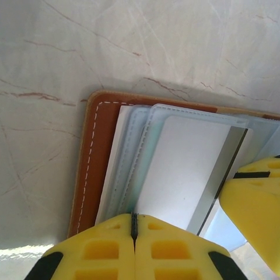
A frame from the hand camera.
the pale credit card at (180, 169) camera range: 0.102 m
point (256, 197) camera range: 0.099 m
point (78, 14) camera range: 0.061 m
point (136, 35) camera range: 0.072 m
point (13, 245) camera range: 0.080 m
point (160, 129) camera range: 0.087 m
